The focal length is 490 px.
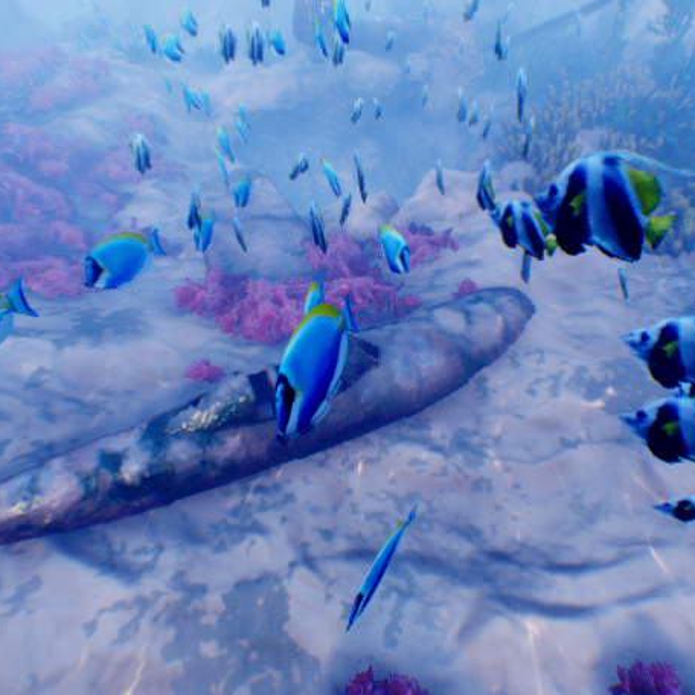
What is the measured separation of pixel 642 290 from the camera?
788cm

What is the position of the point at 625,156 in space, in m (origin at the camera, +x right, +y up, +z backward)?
(1.43, 1.00, -2.45)

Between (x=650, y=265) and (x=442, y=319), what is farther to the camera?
(x=650, y=265)

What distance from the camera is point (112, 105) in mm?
15656

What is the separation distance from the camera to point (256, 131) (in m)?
18.8

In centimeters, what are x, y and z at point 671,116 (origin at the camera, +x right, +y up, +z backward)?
(669, 481, -973)

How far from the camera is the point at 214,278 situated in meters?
8.07

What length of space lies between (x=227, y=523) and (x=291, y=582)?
0.88 metres

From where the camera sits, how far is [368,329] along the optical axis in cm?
672

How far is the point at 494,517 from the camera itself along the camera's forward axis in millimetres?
5478

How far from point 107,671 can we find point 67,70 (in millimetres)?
19928

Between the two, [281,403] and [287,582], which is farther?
[287,582]

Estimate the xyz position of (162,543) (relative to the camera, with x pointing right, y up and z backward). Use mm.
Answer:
(-1797, -1855, -4928)

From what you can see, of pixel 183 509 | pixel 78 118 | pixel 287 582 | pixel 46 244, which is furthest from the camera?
pixel 78 118

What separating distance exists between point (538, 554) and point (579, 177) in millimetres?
3981

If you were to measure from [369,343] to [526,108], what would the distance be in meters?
11.8

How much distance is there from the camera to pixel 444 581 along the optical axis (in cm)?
498

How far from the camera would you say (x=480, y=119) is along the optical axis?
1480 cm

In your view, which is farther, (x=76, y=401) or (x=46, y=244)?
(x=46, y=244)

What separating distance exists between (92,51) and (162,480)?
2165 centimetres

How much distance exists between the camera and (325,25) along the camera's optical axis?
604 inches

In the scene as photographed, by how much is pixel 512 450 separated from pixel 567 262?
4.00m

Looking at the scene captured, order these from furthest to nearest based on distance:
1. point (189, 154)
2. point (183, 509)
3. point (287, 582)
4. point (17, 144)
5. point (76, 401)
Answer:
point (189, 154)
point (17, 144)
point (76, 401)
point (183, 509)
point (287, 582)
